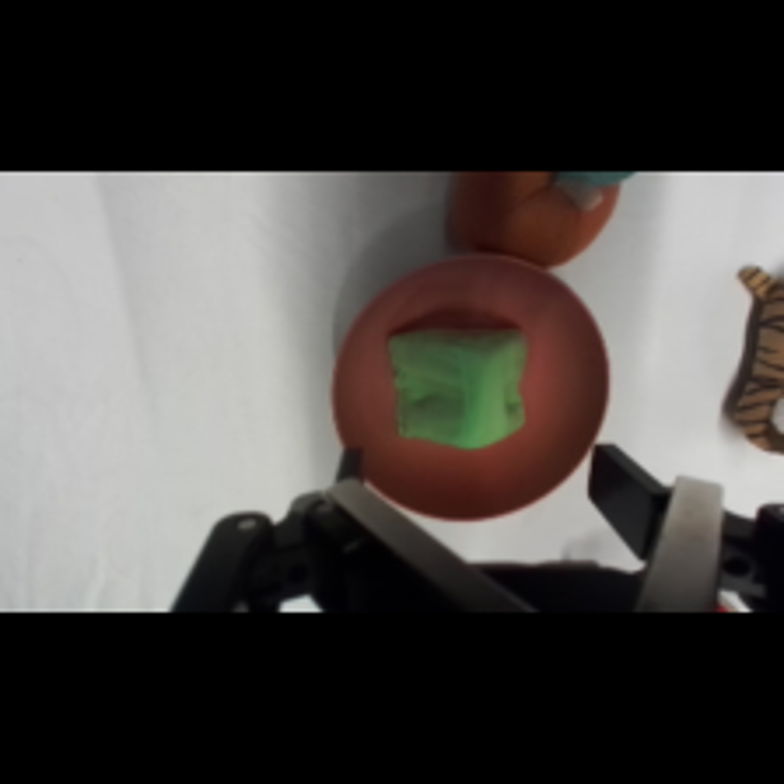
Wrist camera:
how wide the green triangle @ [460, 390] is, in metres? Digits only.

0.085

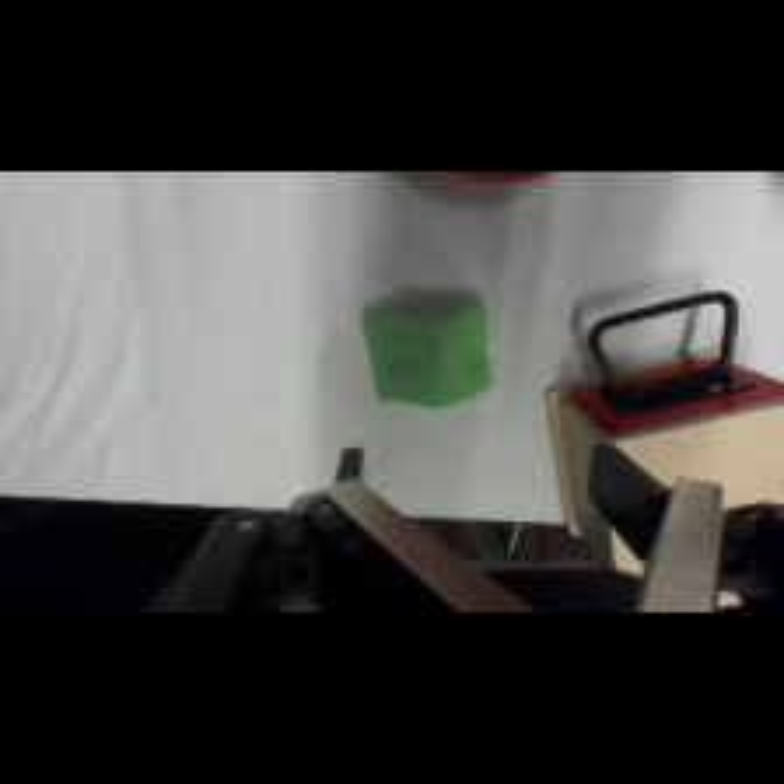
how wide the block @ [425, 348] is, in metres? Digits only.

0.093

